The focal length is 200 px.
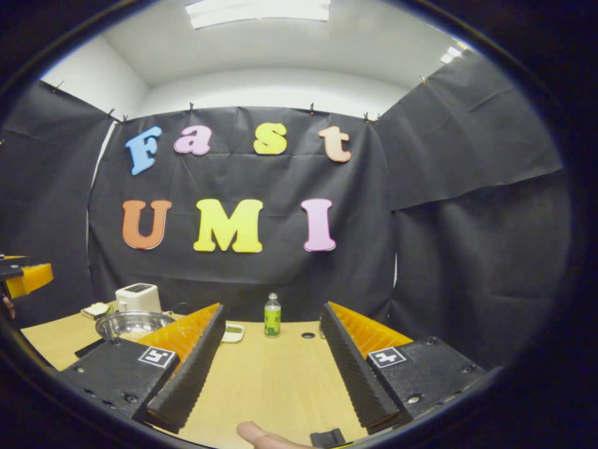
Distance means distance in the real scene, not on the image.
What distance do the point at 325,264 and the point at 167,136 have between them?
1.204 m

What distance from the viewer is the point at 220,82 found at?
1120mm

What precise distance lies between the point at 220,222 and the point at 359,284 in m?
0.811

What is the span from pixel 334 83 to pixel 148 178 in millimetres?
1570

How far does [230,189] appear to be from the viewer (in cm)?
96.5

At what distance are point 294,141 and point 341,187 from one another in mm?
389

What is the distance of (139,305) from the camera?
51.2 centimetres

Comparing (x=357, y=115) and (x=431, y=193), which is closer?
(x=431, y=193)

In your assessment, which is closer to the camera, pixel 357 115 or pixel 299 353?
pixel 299 353

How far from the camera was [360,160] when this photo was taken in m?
1.021

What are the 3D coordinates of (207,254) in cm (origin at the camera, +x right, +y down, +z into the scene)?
(-45.6, 16.8, 91.2)

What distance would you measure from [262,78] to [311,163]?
105.0cm

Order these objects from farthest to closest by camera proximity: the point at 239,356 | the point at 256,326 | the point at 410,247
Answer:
the point at 410,247 → the point at 256,326 → the point at 239,356

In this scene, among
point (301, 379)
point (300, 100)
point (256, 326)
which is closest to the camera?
point (301, 379)

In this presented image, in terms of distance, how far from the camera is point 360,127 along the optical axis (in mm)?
1076

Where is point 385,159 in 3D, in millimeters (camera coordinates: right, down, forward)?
(519, -428, 1040)

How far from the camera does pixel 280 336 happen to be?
0.655 m

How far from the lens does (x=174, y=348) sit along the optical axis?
68 millimetres

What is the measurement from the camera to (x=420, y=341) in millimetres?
72

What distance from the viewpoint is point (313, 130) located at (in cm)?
104.6

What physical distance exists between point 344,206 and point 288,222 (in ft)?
0.995

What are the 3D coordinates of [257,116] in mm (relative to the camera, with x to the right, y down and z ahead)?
(-222, -732, 1009)

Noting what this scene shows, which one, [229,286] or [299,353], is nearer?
[299,353]
